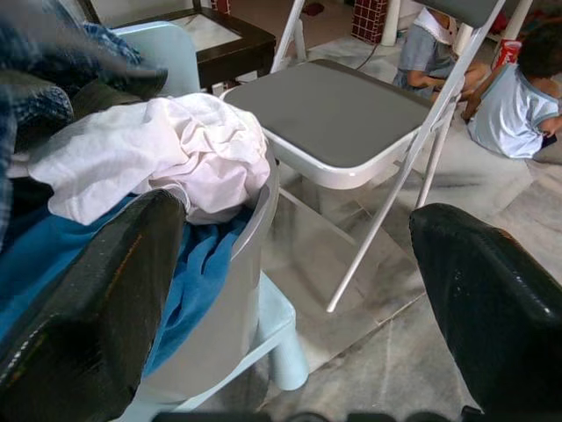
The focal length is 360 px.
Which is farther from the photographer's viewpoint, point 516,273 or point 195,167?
point 195,167

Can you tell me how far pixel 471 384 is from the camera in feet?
0.249

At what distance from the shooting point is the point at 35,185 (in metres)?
0.240

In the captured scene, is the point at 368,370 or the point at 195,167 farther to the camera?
the point at 368,370

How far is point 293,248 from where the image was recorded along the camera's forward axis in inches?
39.49

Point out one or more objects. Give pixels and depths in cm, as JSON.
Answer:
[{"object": "white garment", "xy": [158, 149], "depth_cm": 25.2}]

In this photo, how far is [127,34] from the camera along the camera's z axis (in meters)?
0.459

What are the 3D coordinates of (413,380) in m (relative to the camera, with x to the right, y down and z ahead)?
(0.287, 0.374, 0.775)

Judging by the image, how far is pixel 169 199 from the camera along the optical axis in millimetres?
94

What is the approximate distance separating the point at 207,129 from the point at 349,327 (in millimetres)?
702

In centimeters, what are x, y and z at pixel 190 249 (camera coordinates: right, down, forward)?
(-7.2, 3.3, 28.2)

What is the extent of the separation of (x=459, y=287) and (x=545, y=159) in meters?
1.466

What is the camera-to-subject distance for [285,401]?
29.70 inches

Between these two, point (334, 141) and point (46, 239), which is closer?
point (46, 239)

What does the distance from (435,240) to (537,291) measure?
2.9 cm

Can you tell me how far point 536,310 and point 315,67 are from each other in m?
0.906

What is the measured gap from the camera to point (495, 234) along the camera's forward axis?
0.239 feet

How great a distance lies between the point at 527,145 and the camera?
47.61 inches
